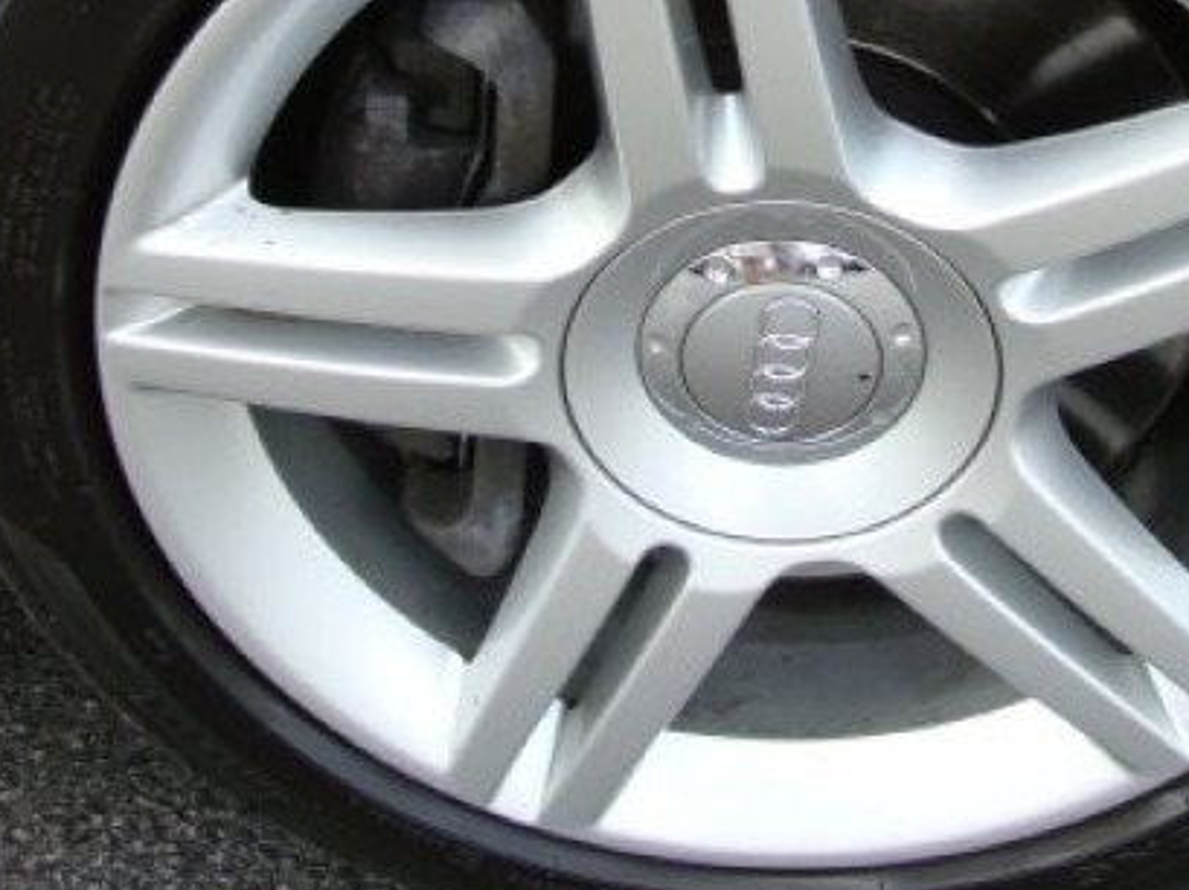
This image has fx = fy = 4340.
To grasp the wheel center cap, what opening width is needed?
I'd estimate 10 cm.
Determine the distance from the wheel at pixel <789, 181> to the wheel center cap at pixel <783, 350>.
roughly 7 cm
